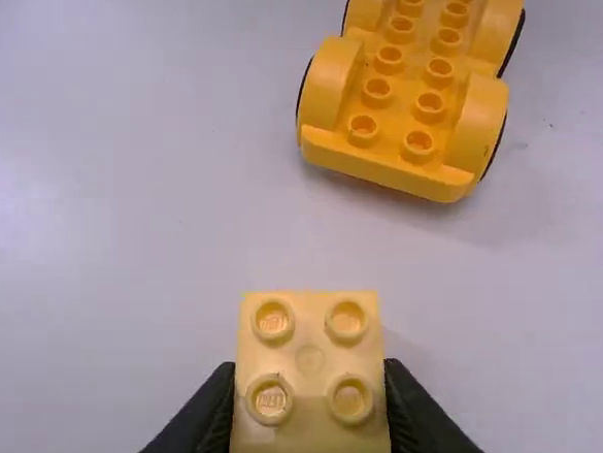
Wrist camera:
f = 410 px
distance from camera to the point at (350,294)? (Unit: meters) approximately 0.091 meters
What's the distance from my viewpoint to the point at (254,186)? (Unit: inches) approximately 5.3 inches
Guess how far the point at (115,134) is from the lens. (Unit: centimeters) approximately 14.5 centimeters
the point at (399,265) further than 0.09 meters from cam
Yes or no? yes
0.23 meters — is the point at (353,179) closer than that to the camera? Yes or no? yes
